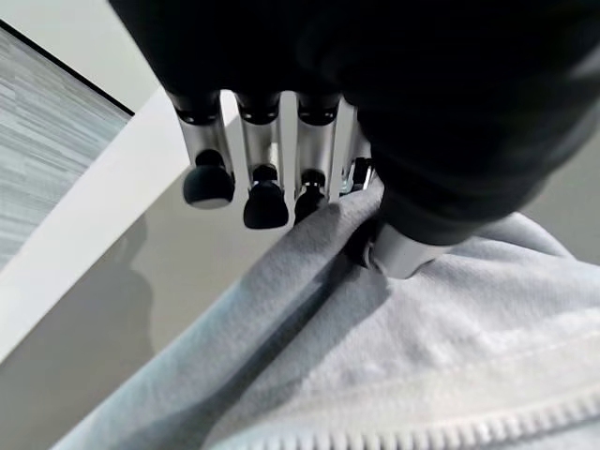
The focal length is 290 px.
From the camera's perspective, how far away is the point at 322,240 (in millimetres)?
88

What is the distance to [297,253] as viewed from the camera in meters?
0.086

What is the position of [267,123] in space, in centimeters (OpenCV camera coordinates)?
(-1.4, -4.4, 10.9)

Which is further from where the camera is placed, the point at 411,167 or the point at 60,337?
the point at 60,337

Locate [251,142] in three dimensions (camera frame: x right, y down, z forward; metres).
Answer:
(-0.022, -0.040, 0.118)

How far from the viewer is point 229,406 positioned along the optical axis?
0.255 feet

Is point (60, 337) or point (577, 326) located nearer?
point (577, 326)

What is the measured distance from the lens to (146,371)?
8.3 cm

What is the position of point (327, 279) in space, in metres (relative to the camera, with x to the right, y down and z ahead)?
(0.007, 0.012, 0.094)

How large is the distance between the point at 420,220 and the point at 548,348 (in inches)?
2.34

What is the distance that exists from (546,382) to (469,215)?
0.181 feet

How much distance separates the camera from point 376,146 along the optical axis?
2.54 inches

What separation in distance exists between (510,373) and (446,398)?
0.86 inches

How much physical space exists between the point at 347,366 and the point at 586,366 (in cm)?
6.9

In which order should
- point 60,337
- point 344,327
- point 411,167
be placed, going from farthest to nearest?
point 60,337 → point 344,327 → point 411,167

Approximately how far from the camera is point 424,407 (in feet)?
0.251

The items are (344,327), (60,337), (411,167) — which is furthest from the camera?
(60,337)

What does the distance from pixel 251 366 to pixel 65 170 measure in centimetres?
146.4

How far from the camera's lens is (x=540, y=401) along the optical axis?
78 millimetres

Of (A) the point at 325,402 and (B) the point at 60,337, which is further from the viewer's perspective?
(B) the point at 60,337

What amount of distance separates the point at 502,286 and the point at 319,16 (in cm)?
10.2

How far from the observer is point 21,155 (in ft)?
3.465

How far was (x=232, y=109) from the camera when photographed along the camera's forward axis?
20.1cm
